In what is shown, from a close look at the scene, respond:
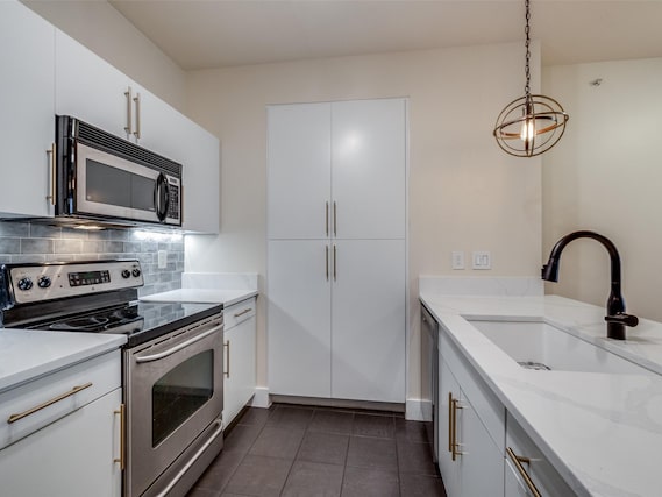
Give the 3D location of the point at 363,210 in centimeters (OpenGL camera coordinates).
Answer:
(24, 28, -239)

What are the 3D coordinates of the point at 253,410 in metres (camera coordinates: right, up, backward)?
(-0.58, -1.21, -2.45)

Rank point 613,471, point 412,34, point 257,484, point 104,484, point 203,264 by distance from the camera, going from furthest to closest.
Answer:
point 203,264 > point 412,34 > point 257,484 > point 104,484 > point 613,471

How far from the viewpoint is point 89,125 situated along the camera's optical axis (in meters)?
1.33

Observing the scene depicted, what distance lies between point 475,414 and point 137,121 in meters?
1.97

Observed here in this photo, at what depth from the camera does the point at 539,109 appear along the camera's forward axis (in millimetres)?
2405

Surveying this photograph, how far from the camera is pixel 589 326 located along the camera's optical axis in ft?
4.58

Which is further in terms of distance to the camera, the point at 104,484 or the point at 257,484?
the point at 257,484

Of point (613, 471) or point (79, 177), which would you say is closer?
point (613, 471)

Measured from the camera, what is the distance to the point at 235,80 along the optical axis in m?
2.59

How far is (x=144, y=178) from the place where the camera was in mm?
1665

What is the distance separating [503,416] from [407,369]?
1.56 metres

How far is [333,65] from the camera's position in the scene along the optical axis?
2457 millimetres

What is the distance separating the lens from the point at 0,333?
3.97ft

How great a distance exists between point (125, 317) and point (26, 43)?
3.63ft

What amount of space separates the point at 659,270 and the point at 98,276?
3.65m

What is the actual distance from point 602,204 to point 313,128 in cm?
222

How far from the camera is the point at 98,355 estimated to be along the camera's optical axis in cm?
111

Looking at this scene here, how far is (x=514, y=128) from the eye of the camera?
2307mm

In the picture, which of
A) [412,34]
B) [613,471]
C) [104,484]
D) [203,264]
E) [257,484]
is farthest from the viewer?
[203,264]

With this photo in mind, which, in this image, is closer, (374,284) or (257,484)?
(257,484)

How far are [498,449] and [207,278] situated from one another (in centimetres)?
222

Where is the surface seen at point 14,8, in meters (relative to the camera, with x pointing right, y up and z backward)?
(-1.07, 0.81, -1.11)
